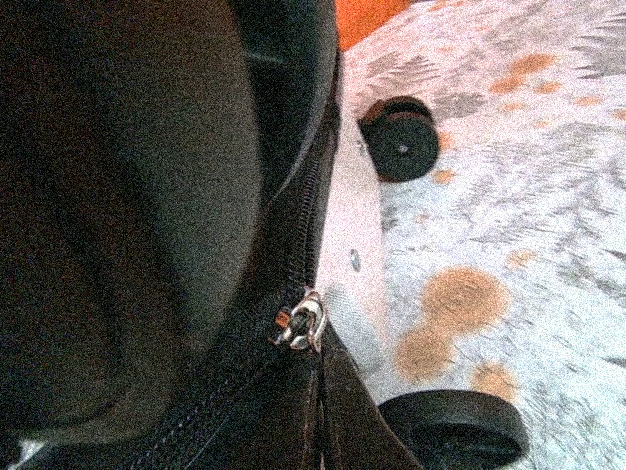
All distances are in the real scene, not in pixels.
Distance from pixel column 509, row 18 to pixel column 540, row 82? 185 millimetres
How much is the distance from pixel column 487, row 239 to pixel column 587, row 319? 74 millimetres
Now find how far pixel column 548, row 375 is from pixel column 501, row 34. 427 millimetres
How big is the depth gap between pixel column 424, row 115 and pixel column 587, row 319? 98 millimetres
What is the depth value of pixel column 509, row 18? 477 millimetres
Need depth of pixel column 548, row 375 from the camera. 179 millimetres
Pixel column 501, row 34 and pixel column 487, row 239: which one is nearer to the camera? pixel column 487, row 239
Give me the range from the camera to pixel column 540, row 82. 352 millimetres
